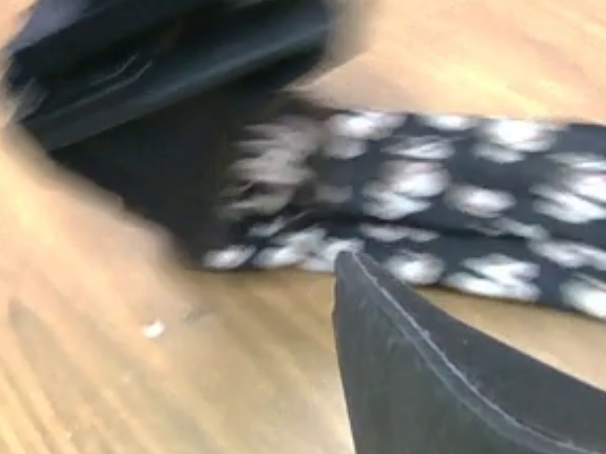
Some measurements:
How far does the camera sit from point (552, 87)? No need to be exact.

30 cm

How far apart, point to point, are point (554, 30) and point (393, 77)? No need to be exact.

6 cm

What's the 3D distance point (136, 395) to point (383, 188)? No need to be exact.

11 cm

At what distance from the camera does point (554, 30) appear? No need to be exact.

31 cm

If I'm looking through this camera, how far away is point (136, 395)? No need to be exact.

28 cm

